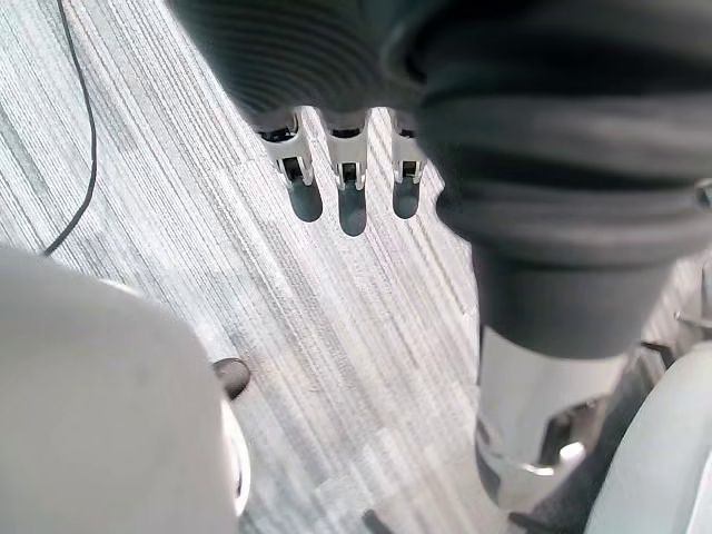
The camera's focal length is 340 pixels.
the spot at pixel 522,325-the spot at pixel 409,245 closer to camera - the spot at pixel 522,325
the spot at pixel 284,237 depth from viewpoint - 59.3 centimetres
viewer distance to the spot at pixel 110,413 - 13.9 centimetres
